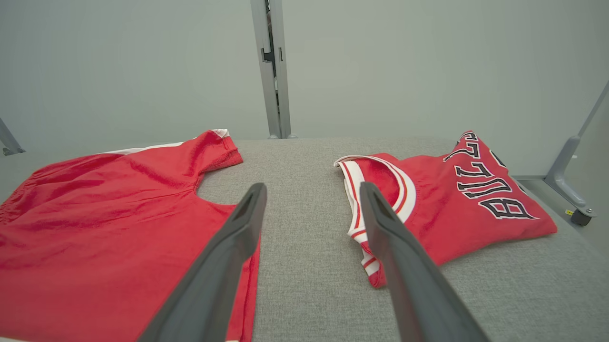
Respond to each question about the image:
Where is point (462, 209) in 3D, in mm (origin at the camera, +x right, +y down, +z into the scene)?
(161, 39, 233)

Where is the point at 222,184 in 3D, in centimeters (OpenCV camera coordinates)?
(-11.0, 1.9, 32.2)

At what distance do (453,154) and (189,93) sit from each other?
0.696 meters

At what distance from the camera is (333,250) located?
22.5 centimetres

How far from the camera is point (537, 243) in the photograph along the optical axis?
8.91 inches

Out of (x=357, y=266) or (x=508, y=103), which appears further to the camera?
(x=508, y=103)

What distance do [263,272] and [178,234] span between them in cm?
10.4

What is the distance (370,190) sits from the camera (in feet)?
0.314

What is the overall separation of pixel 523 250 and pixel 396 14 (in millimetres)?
585

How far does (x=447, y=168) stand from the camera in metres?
0.275

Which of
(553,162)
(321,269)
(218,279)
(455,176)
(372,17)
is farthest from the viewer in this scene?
(553,162)

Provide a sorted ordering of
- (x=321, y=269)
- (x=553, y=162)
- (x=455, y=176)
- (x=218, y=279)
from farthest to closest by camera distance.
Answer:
1. (x=553, y=162)
2. (x=455, y=176)
3. (x=321, y=269)
4. (x=218, y=279)

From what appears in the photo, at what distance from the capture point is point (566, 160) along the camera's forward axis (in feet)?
2.519

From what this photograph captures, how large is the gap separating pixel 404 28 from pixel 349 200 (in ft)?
1.787

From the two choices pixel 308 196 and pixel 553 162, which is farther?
pixel 553 162

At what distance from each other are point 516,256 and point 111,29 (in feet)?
3.027

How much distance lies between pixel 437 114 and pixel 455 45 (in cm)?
18.8

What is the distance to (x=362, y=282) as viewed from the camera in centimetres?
19.9

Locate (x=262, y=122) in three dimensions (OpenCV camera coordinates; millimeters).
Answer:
(-127, -153, 742)

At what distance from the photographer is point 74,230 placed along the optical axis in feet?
0.819

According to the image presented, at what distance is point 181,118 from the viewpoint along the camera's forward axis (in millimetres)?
738

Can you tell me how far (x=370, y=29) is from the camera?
1.945 ft

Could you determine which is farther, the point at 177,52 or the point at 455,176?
the point at 177,52
